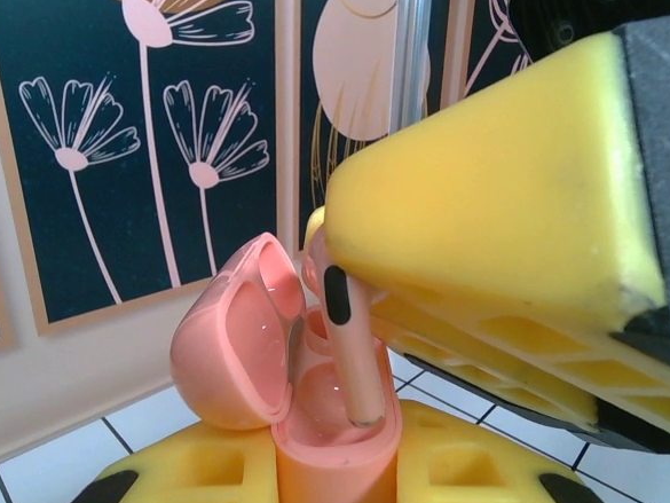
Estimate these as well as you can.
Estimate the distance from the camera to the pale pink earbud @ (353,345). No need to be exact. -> The image puts the pale pink earbud @ (353,345) at a depth of 65 millimetres.
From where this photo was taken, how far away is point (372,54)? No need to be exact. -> The camera sees point (372,54) at a depth of 722 millimetres.
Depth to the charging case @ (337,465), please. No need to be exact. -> The charging case @ (337,465) has a depth from the camera of 65 millimetres.
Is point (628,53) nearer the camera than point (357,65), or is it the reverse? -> In this photo, of point (628,53) and point (357,65), the one closer to the camera is point (628,53).
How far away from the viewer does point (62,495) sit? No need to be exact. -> The image puts point (62,495) at a depth of 395 millimetres.
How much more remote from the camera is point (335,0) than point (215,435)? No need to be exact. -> The range offset of point (335,0) beyond point (215,435) is 568 millimetres.
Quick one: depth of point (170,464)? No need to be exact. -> From the lens, point (170,464) is about 65 millimetres away.
